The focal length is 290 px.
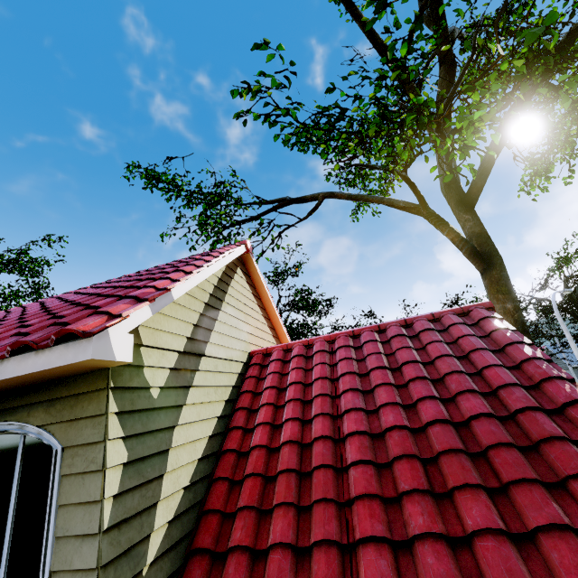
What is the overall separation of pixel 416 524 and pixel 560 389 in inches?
104

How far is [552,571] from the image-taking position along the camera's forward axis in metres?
2.48

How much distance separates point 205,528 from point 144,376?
2.04m

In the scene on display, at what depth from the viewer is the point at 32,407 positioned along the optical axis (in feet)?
10.5

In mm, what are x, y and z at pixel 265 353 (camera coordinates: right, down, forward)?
(-539, 1513, 6770)

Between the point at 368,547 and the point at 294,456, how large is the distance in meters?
1.40

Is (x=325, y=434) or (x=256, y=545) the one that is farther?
(x=325, y=434)

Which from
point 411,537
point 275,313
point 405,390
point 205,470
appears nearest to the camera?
point 411,537

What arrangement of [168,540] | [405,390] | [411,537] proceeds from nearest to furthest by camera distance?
[411,537] < [168,540] < [405,390]

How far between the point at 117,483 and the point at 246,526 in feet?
5.32

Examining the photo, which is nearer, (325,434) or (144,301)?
(144,301)

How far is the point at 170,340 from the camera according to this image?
416cm

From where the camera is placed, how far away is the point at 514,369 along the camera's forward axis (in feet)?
14.4

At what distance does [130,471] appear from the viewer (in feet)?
9.95

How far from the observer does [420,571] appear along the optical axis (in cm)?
271

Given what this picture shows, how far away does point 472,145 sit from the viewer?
650cm

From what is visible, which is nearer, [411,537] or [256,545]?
[411,537]

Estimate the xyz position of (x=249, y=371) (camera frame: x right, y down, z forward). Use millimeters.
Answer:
(-849, 1786, 6246)

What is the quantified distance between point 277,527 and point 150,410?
6.66 feet

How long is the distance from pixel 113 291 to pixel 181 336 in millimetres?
1411

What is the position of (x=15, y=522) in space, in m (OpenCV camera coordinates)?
(-2.74, 2.34, 2.90)

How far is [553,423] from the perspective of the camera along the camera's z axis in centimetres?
351

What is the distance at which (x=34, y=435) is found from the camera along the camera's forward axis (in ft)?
10.0
